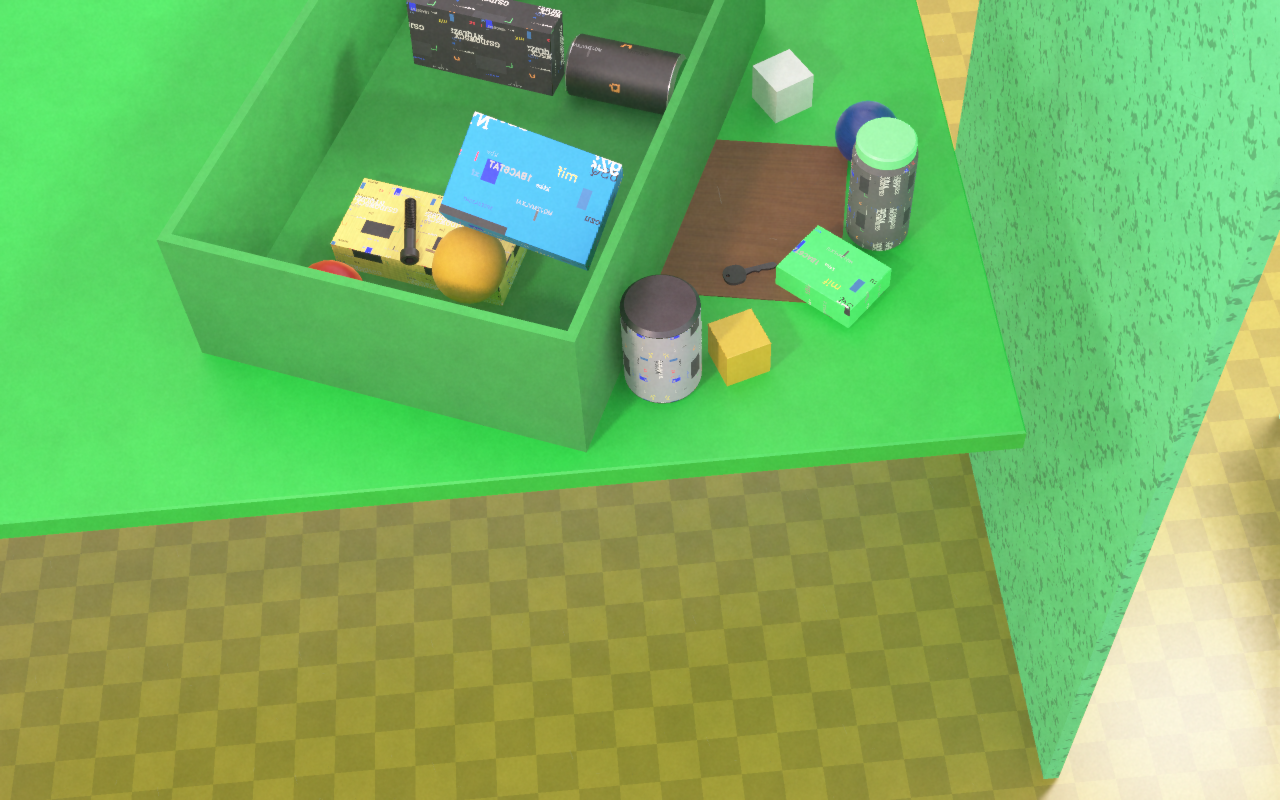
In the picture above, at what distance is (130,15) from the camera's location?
78.26 inches

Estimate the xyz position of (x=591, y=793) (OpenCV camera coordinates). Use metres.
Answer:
(-0.064, 0.519, 2.294)

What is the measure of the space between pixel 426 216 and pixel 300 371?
203 millimetres

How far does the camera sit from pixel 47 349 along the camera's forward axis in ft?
5.62

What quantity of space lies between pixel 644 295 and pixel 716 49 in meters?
0.31

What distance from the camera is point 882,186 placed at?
1663mm

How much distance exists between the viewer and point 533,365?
60.28 inches

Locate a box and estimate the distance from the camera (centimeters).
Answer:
(490, 41), 178.6 centimeters

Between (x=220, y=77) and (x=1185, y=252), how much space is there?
1.04 meters

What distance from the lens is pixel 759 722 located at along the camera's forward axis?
92.25 inches

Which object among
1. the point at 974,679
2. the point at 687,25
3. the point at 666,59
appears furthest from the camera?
the point at 974,679

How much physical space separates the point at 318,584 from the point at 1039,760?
3.373 ft

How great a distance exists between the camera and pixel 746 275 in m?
1.73

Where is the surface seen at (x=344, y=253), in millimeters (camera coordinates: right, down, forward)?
(-294, -146, 1733)

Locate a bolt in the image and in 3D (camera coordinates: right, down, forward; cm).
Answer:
(409, 234), at (-22.6, -16.2, 170.7)

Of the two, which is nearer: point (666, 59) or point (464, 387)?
point (464, 387)

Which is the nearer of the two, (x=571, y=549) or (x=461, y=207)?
(x=461, y=207)

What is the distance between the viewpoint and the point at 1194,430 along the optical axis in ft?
5.31

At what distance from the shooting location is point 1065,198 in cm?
193.1
